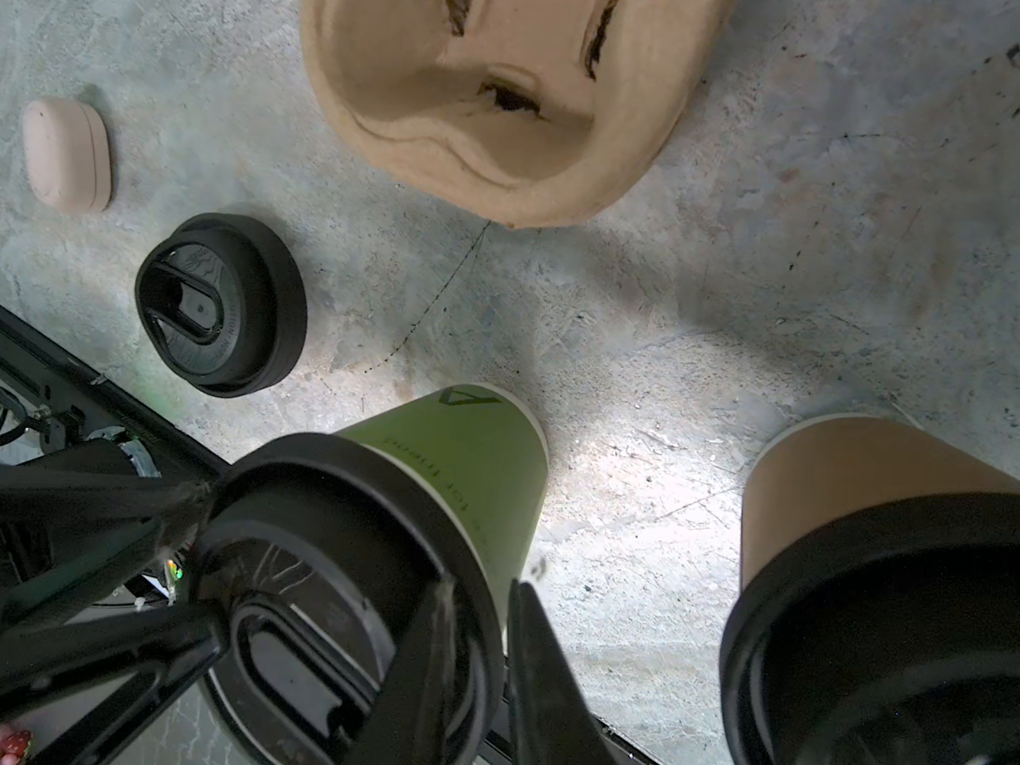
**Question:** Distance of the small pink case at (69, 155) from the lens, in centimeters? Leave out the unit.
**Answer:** 26.0

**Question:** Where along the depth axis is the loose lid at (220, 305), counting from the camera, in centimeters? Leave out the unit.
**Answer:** 22.7

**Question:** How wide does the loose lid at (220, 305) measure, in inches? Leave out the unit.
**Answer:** 3.4

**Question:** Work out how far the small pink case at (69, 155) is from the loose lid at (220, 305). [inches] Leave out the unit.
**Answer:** 5.2

